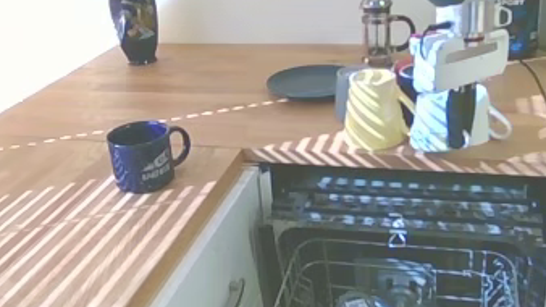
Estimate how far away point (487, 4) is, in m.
0.901
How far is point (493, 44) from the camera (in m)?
0.981
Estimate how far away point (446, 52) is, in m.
0.907
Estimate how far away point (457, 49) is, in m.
0.923
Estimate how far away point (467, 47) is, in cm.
93.8
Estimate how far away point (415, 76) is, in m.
0.907
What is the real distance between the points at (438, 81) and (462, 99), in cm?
8.1
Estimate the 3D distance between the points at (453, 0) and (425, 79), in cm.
13.6
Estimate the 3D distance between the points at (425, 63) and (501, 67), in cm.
18.0
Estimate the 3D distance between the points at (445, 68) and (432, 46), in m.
0.043
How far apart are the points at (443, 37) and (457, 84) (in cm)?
8.7
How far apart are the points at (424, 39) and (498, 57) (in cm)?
17.3
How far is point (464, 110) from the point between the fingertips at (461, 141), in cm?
5.4
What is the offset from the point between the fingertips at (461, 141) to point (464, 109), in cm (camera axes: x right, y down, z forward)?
-0.3, -4.9, -2.8
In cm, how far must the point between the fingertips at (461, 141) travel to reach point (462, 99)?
7.3
